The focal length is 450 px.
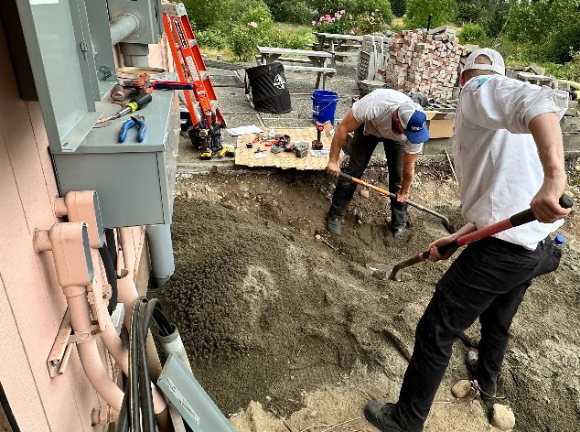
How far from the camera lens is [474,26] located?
65.1ft

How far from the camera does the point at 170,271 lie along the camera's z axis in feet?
12.2

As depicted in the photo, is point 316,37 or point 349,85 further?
point 316,37

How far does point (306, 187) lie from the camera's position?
5419mm

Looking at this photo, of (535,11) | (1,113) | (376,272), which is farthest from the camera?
(535,11)

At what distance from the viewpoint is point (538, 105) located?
1790mm

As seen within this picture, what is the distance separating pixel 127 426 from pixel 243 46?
11.9 m

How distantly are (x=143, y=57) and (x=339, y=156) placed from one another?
2.65 meters

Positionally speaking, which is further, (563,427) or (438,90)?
(438,90)

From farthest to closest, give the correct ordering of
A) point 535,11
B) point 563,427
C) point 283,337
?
point 535,11 → point 283,337 → point 563,427

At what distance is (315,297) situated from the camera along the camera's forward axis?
388cm

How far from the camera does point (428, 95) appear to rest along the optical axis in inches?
301

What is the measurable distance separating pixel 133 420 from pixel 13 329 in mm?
398

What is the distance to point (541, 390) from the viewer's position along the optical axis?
9.85 ft

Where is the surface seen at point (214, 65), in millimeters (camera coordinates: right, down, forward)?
(-1657, -3542, 10732)

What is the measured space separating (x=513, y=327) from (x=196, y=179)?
3617 mm

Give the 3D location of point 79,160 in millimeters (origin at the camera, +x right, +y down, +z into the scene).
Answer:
(-622, -177, 1510)

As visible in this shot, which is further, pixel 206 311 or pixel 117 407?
pixel 206 311

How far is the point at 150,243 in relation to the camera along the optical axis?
3.62 m

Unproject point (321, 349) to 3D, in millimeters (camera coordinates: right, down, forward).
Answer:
(270, 992, 3458)

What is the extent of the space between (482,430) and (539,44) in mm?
19629

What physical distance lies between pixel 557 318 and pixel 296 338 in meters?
2.31

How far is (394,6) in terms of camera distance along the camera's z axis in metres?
39.5
